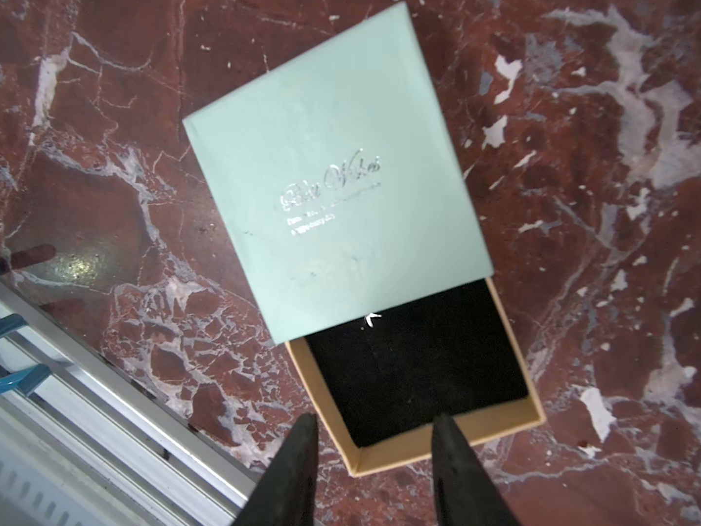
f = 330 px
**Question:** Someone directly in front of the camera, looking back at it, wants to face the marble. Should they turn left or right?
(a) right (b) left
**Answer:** (b)

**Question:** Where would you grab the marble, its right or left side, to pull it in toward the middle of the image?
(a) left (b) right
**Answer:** (a)

